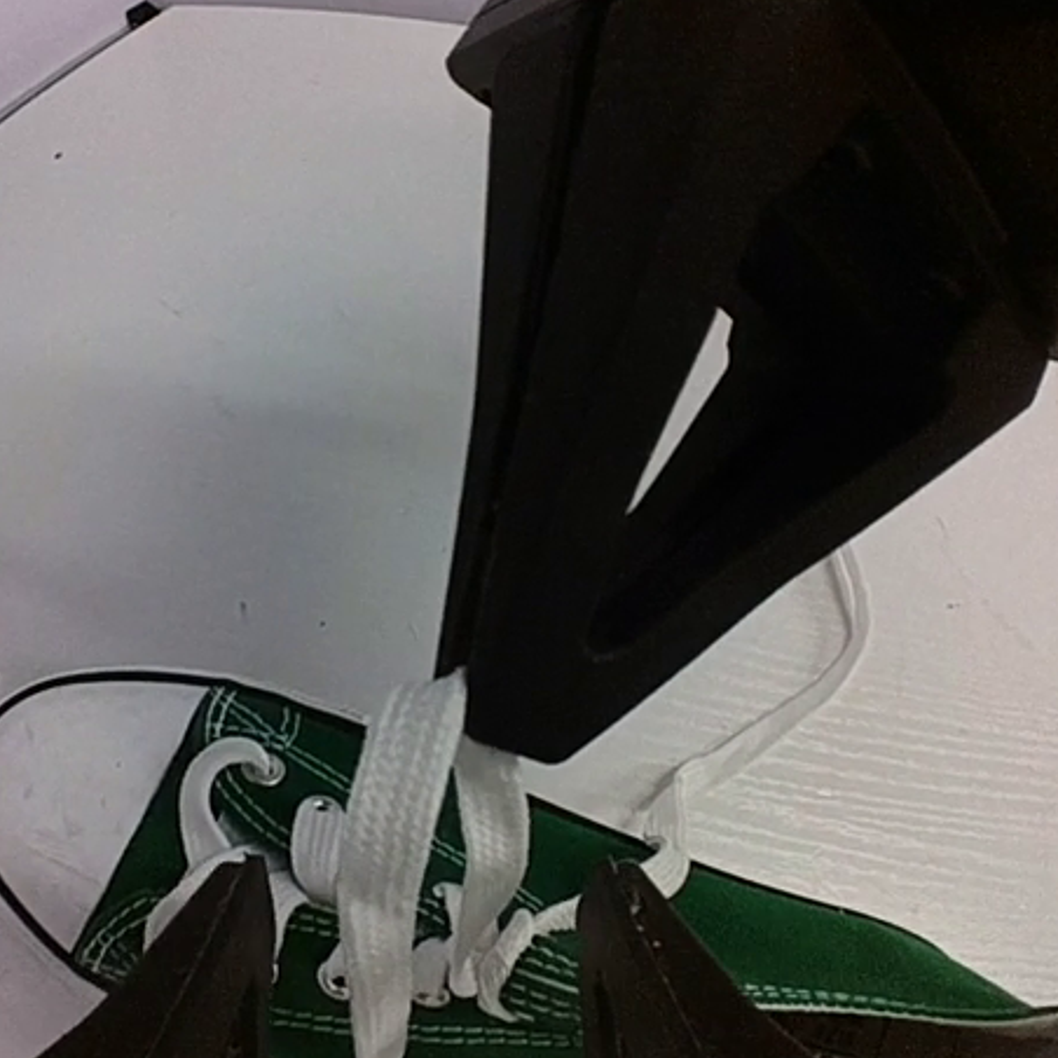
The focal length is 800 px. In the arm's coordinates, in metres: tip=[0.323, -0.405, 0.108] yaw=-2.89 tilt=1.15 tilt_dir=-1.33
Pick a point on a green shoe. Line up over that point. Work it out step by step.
Green shoe: pixel (73, 771)
Going straight down, the gripper lands at: (438, 891)
Gap right in the picture ≈ -0.080 m
Gap up in the picture ≈ 0.033 m
Picture right, in the arm's axes = (cos(yaw), sin(yaw)) = (cos(-2.89), sin(-2.89)) = (-0.969, -0.249)
Picture up, in the arm's axes = (-sin(yaw), cos(yaw)) = (0.249, -0.969)
Move = gap right × picture right + gap up × picture up = -0.080 × (-0.969, -0.249) + 0.033 × (0.249, -0.969) = (0.086, -0.012) m
New position = tip + move = (0.323, -0.405) + (0.086, -0.012) = (0.409, -0.417) m
Length of the move = √(0.086² + (-0.012)²) = 0.087 m
Already lined up (within 0.02 m)? 0.087 ≥ 0.02, so no
